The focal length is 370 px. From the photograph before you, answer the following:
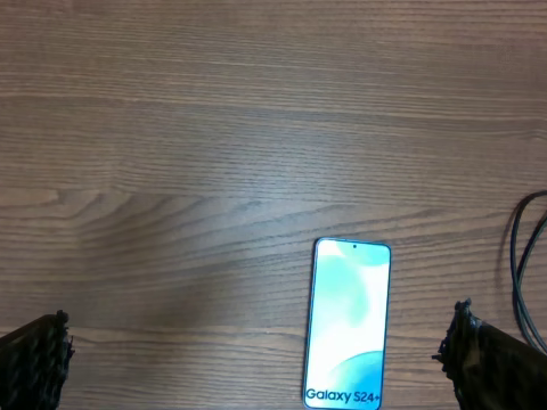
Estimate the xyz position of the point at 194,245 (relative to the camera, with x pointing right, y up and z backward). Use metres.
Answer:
(-0.074, -0.038, -0.342)

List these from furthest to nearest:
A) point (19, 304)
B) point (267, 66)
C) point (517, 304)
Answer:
point (517, 304)
point (267, 66)
point (19, 304)

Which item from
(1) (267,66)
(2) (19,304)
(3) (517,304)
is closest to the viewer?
(2) (19,304)

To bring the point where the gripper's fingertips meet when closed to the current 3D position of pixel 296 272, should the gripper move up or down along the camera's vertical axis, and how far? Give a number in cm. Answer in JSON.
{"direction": "down", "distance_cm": 3.1}

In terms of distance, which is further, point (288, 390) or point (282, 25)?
point (282, 25)

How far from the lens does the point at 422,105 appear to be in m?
0.395

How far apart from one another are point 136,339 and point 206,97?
23.6 centimetres

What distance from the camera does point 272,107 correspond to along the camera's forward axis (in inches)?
14.44

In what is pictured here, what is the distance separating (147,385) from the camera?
324mm

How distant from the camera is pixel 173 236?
1.113 feet

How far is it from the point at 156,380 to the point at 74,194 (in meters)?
0.186

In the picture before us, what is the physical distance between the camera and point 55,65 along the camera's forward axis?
1.092ft

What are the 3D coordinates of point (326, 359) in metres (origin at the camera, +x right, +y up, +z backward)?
(0.049, -0.144, -0.348)

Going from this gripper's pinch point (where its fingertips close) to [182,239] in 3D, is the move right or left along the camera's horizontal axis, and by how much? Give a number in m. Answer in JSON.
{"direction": "left", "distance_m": 0.077}

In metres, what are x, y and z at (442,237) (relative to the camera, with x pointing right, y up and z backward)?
(0.170, -0.033, -0.386)

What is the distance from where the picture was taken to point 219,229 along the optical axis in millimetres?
347

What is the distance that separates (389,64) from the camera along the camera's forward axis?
0.392 meters

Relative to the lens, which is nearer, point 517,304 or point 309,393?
point 309,393

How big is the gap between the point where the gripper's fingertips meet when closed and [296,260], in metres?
0.265

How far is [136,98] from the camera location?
34.4 cm

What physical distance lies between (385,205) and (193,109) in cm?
21.2

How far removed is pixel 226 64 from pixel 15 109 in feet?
0.662

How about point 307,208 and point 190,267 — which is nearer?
point 190,267

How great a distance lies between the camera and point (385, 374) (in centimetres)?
36.4

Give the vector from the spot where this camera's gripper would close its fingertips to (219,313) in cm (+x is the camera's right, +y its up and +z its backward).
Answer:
(-4.2, -6.7, -24.6)

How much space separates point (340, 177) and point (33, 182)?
0.289 meters

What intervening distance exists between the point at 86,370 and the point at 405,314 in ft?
0.994
